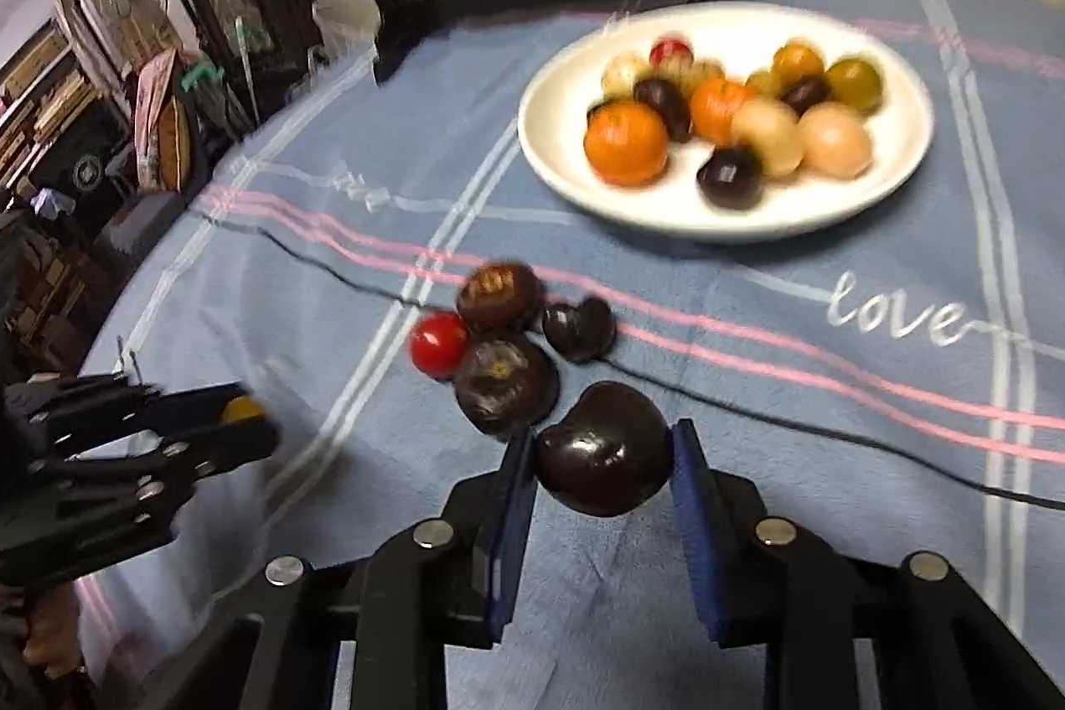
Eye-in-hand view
Question: If your eyes travel up the frame, which of the red tomato @ x=438, y=343 or the dark purple fruit @ x=603, y=458 is the final one they meet?
Answer: the red tomato

Question: Placing a thin print of this photo face down on a lightbox and looking down through the paper, which side would the white plate @ x=899, y=161 appear on: right or left?
Answer: left

Question: A point further along the ray from the red tomato @ x=438, y=343 past the dark purple fruit @ x=603, y=458 lies on which side of the dark purple fruit @ x=603, y=458, right or left?
Answer: right

